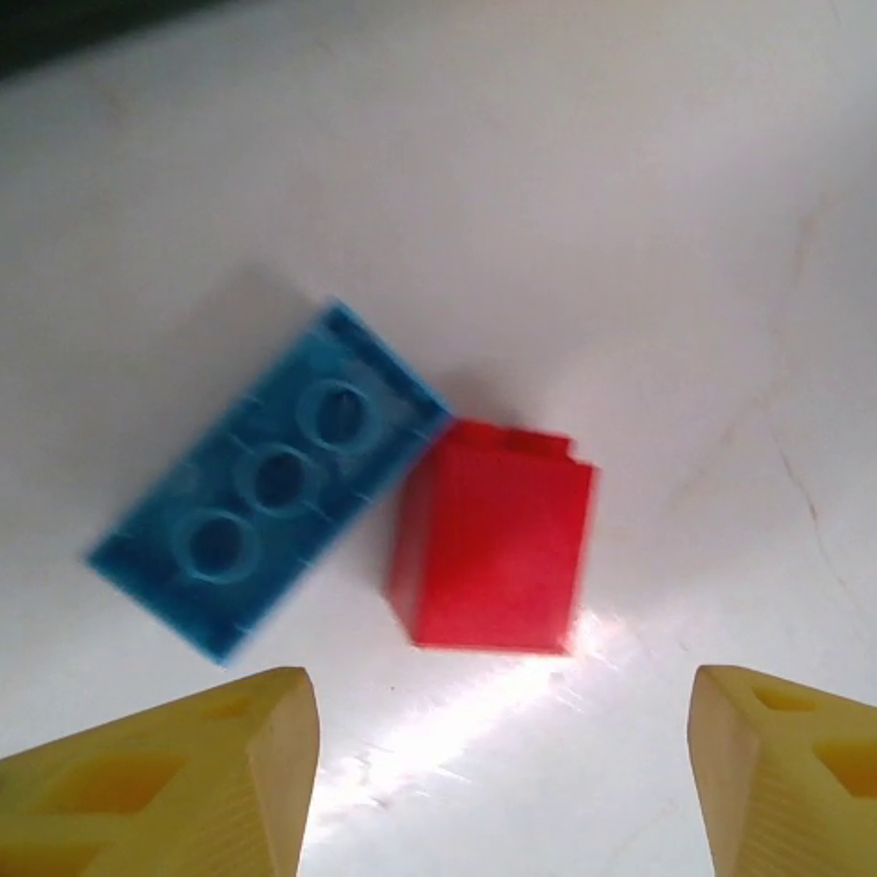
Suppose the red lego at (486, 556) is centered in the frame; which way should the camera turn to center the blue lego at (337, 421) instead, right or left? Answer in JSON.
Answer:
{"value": "left"}
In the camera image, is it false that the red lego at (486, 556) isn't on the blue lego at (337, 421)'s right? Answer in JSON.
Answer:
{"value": "yes"}
